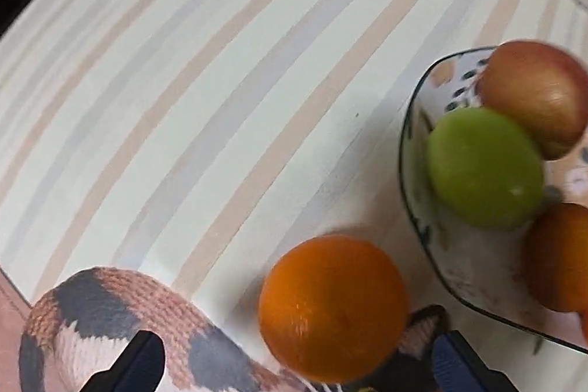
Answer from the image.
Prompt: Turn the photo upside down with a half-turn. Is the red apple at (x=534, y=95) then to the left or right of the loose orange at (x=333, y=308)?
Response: left

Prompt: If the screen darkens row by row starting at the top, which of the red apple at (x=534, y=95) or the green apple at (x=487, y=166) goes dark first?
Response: the red apple

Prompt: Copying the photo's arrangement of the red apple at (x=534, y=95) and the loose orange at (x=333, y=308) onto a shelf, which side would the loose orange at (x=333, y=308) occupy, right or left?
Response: left

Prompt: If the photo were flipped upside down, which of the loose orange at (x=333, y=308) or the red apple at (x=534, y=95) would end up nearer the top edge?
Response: the loose orange

